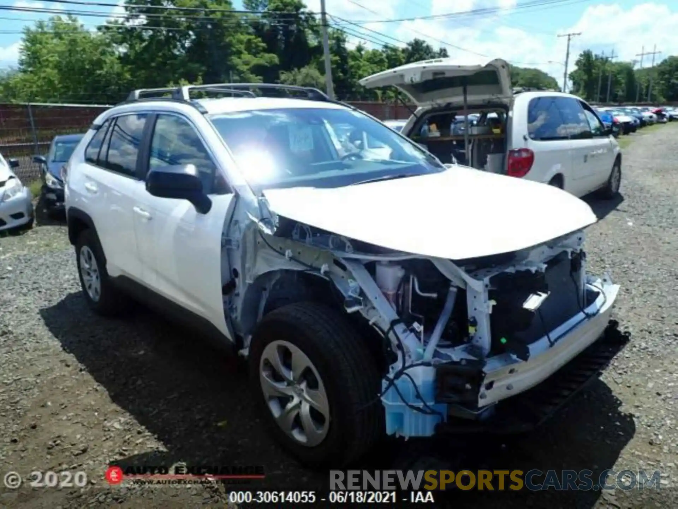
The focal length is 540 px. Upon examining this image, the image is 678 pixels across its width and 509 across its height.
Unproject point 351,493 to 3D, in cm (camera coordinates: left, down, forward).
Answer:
(-6, 116, 263)

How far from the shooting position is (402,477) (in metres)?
2.47

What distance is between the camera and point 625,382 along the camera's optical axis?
3.54 m

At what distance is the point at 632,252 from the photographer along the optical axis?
6.34m

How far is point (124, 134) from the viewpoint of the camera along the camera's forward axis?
4.29 meters

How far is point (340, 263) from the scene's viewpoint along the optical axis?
258 centimetres

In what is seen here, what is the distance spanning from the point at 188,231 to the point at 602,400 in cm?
272

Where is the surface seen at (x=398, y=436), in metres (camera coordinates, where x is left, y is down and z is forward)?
(-0.27, 0.83, 2.48)

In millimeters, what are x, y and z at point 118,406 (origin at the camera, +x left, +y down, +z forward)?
(1429, 987, 3529)

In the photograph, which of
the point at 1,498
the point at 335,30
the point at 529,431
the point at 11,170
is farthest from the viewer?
the point at 335,30

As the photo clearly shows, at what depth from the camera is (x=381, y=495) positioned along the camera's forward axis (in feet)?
8.59

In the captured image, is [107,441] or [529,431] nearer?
[529,431]

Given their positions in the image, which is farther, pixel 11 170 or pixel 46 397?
pixel 11 170

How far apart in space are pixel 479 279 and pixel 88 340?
351cm

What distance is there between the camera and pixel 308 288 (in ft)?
9.53

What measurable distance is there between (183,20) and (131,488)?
1439 inches

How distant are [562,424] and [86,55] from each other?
147 ft

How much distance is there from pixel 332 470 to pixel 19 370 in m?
2.77

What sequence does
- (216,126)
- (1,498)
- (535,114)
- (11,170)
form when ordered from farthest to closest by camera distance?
(11,170) > (535,114) > (216,126) > (1,498)

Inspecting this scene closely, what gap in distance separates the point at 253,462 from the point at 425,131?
5.84 meters

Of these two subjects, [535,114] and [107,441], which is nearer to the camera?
[107,441]

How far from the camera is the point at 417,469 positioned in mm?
2395

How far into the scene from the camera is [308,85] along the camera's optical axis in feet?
144
